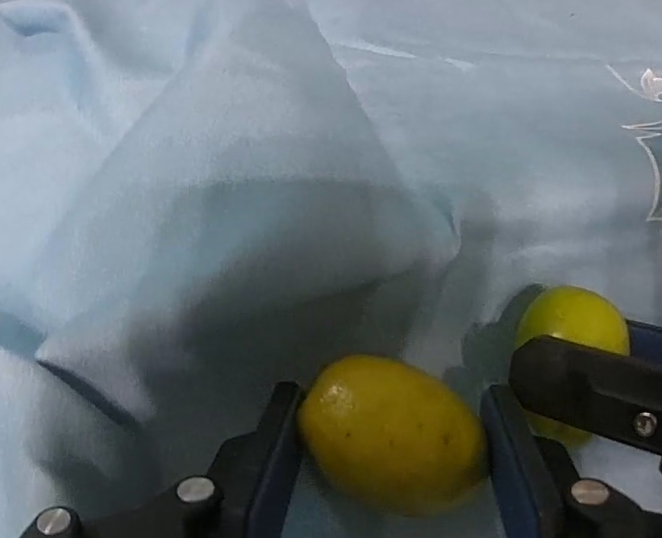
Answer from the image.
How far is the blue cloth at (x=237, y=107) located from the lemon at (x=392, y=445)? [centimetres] 10.4 centimetres
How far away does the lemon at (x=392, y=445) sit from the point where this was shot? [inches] 3.8 inches
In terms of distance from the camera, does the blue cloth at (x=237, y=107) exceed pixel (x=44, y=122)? no
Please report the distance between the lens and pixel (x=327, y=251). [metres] 0.119 metres
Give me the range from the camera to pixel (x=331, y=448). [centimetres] 10.0 centimetres
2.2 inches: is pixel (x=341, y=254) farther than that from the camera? yes
